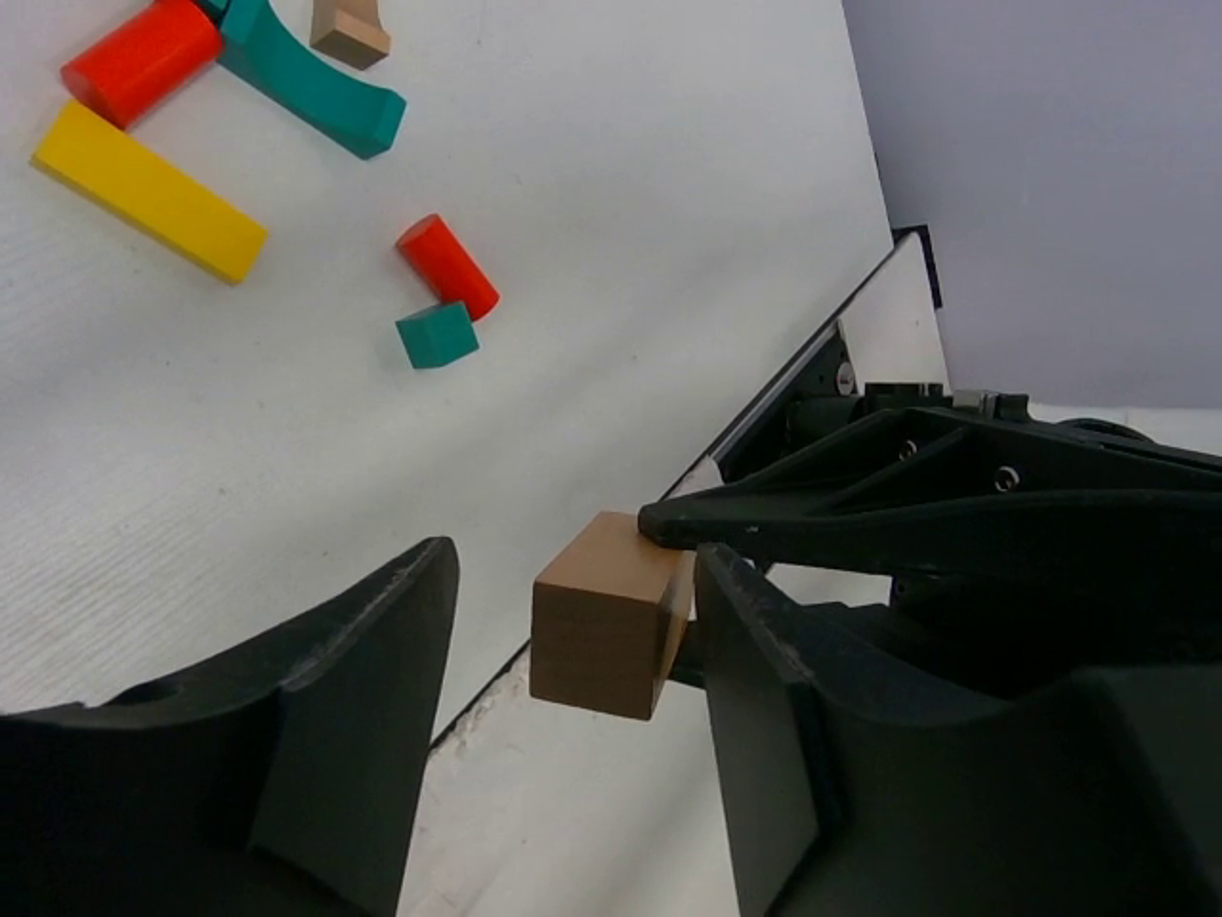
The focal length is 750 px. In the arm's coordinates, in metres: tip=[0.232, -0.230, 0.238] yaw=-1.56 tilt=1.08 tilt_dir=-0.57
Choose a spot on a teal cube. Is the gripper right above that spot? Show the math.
Teal cube: at (436, 335)
Spot straight below the gripper: (575, 555)
Offset right in the image: about 0.095 m, after correcting for the viewing angle (in raw pixels, the point is left of the landing spot)
Offset up in the image: about 0.069 m
Image right, in the arm's axes = (cos(yaw), sin(yaw)) = (cos(-1.56), sin(-1.56)) = (0.011, -1.000)
Image up, in the arm's axes = (-sin(yaw), cos(yaw)) = (1.000, 0.011)
Move = offset right * image right + offset up * image up = 0.095 * (0.011, -1.000) + 0.069 * (1.000, 0.011) = (0.070, -0.094) m
New position = tip + move = (0.232, -0.230) + (0.070, -0.094) = (0.302, -0.324) m
Length of the move = sqrt(0.070^2 + (-0.094)^2) = 0.117 m
Lined up (within 0.02 m)? 0.117 >= 0.02, so no
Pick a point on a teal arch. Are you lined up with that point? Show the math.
Teal arch: at (308, 86)
Spot straight below the gripper: (575, 555)
Offset right in the image: about 0.039 m, after correcting for the viewing angle (in raw pixels, the point is left of the landing spot)
Offset up in the image: about 0.167 m
Image right, in the arm's axes = (cos(yaw), sin(yaw)) = (cos(-1.56), sin(-1.56)) = (0.011, -1.000)
Image up, in the arm's axes = (-sin(yaw), cos(yaw)) = (1.000, 0.011)
Move = offset right * image right + offset up * image up = 0.039 * (0.011, -1.000) + 0.167 * (1.000, 0.011) = (0.167, -0.037) m
New position = tip + move = (0.232, -0.230) + (0.167, -0.037) = (0.399, -0.267) m
Length of the move = sqrt(0.167^2 + (-0.037)^2) = 0.171 m
Lined up (within 0.02 m)? 0.171 >= 0.02, so no
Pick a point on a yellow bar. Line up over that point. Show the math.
Yellow bar: at (151, 191)
Spot straight below the gripper: (575, 555)
Offset right in the image: about -0.020 m
Offset up in the image: about 0.111 m
Image right, in the arm's axes = (cos(yaw), sin(yaw)) = (cos(-1.56), sin(-1.56)) = (0.011, -1.000)
Image up, in the arm's axes = (-sin(yaw), cos(yaw)) = (1.000, 0.011)
Move = offset right * image right + offset up * image up = -0.020 * (0.011, -1.000) + 0.111 * (1.000, 0.011) = (0.111, 0.021) m
New position = tip + move = (0.232, -0.230) + (0.111, 0.021) = (0.343, -0.209) m
Length of the move = sqrt(0.111^2 + 0.021^2) = 0.113 m
Lined up to begin with (within 0.02 m)? 0.113 >= 0.02, so no
